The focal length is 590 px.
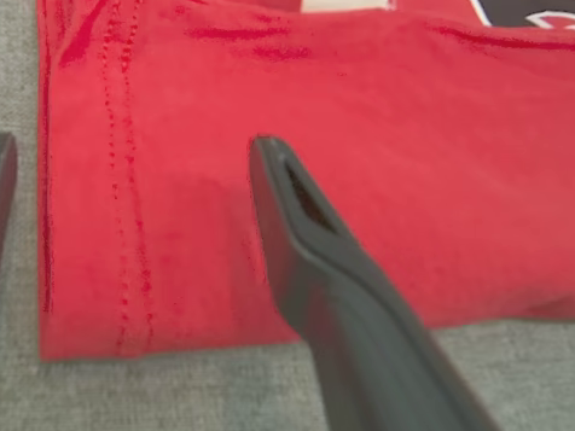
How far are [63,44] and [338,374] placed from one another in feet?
0.29

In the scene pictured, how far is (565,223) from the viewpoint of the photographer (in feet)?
0.56

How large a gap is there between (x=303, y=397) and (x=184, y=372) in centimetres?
2.4

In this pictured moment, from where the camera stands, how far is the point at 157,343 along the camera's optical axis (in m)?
0.11

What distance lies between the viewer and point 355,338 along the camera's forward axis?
0.08m

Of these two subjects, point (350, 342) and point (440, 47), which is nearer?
point (350, 342)

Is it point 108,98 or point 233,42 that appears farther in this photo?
point 233,42

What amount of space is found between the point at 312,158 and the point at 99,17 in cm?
6.0

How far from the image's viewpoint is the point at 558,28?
7.92 inches

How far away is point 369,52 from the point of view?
169 millimetres

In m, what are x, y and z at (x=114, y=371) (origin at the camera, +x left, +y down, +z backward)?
(0.031, 0.028, -0.107)

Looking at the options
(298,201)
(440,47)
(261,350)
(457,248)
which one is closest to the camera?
(298,201)

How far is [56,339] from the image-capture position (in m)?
0.10

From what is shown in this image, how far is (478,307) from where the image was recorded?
0.488ft

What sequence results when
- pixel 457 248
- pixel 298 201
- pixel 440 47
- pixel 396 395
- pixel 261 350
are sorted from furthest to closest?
1. pixel 440 47
2. pixel 457 248
3. pixel 261 350
4. pixel 298 201
5. pixel 396 395

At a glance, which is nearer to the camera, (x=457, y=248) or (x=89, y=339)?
(x=89, y=339)

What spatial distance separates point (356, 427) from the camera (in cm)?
7.5

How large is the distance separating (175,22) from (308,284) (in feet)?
0.27

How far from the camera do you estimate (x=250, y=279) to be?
0.12 meters

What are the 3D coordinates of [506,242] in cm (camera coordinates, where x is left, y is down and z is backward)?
(-4.8, 0.5, -15.7)

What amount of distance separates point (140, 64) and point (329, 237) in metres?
0.07

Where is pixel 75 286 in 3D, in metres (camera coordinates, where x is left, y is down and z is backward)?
(0.037, 0.013, -0.104)
